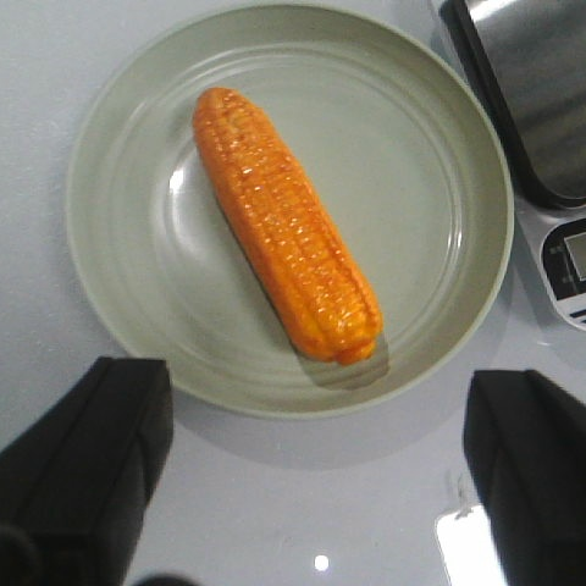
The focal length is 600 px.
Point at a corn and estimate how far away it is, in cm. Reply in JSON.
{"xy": [324, 299], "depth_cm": 23.5}
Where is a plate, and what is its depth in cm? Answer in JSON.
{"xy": [393, 141], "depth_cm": 30.2}
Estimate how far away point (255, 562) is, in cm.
24.9
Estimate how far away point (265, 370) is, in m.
0.259
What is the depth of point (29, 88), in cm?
29.7
